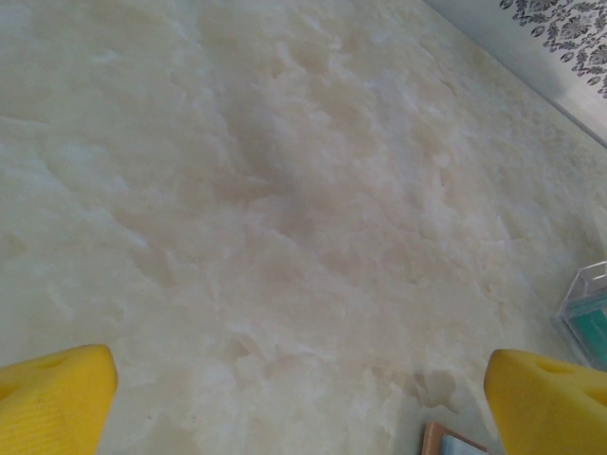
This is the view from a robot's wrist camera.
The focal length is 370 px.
**Determine the axial distance between the fingertips and the holder near (446,441). Measure in cm.**
9 cm

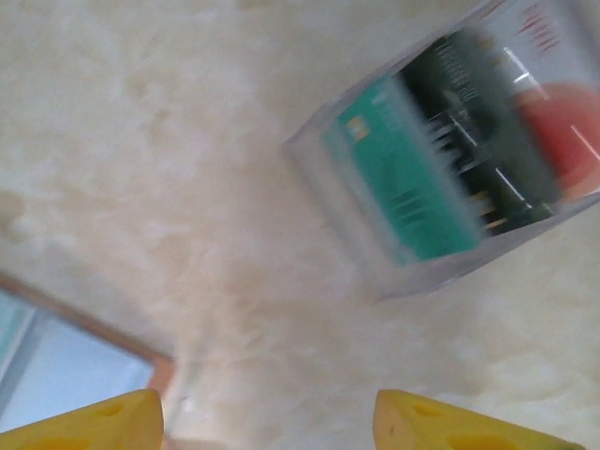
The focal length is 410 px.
**Determine the axial distance between the fingertips and the cards near (454,146). Measure in cm.**
13 cm

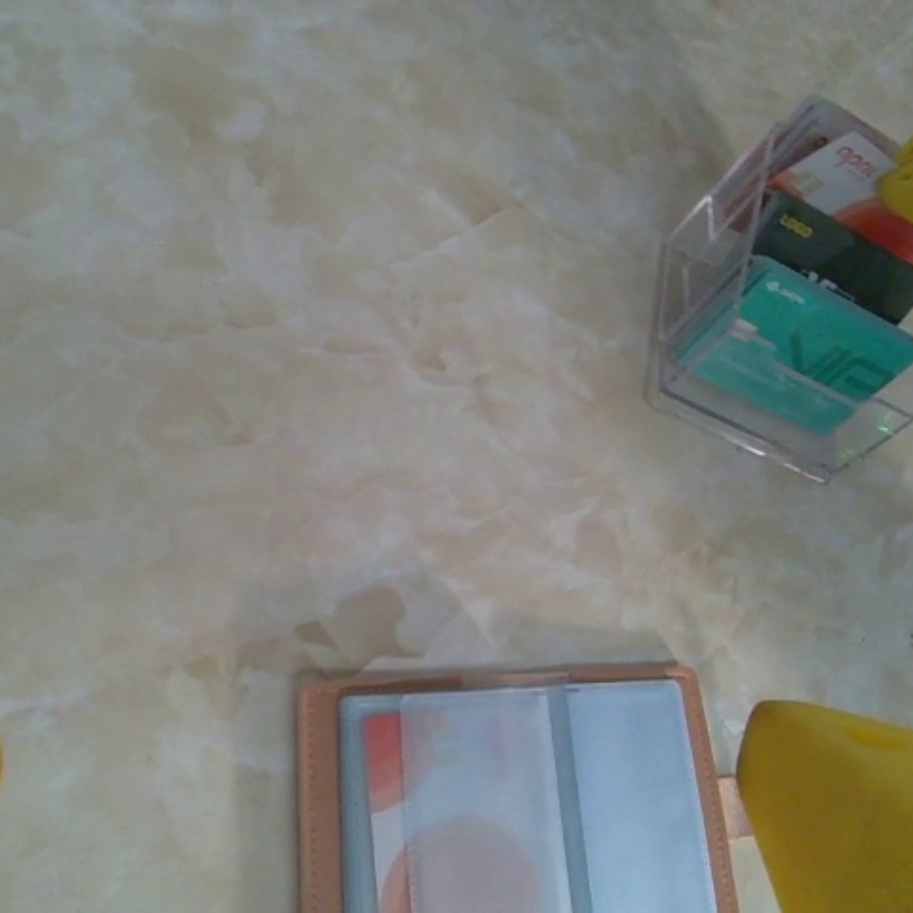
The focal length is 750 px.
**Determine the axial distance between the fingertips and the orange-red credit card near (379,790). Measure in cm.**
9 cm

